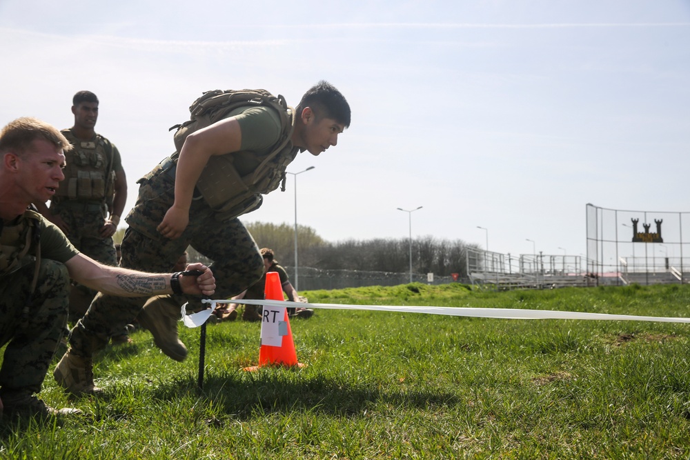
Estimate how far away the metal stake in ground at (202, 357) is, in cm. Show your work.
Edges: (203, 323), (200, 392)
Real span ≈ 39.7 cm
Span in pixels = sqrt((203 - 200)^2 + (392 - 323)^2) = 69 px
Focal length ≈ 580 px
Distance from the camera = focal length * real span / span in pixels = 580 * 39.7 / 69 = 333.7 cm
